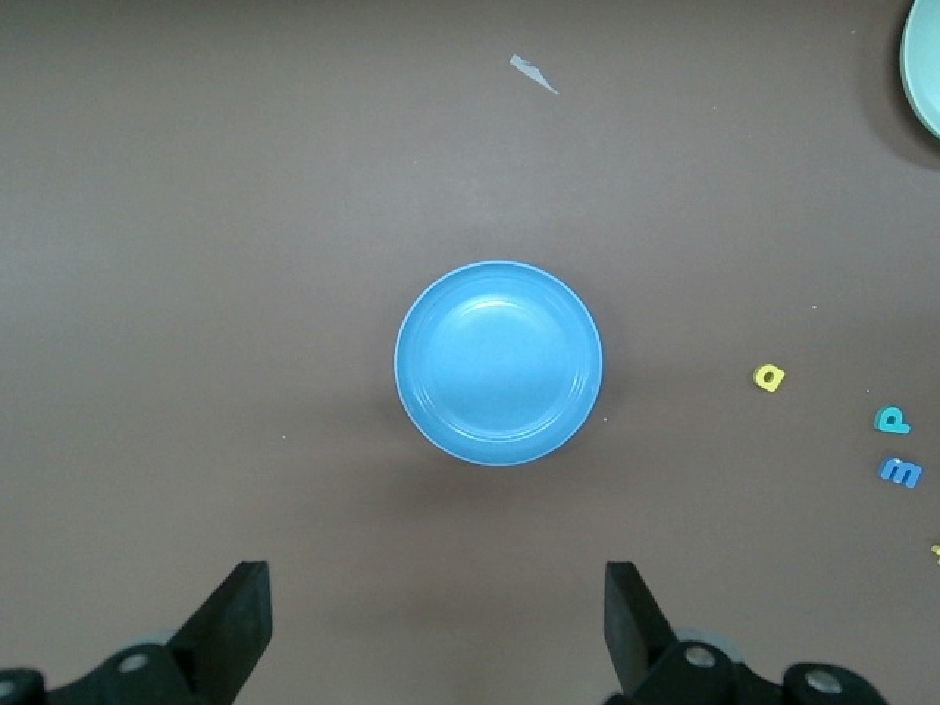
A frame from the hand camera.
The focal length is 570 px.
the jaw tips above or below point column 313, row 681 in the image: above
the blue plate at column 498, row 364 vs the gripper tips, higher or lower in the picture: higher
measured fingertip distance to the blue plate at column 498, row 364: 404 millimetres
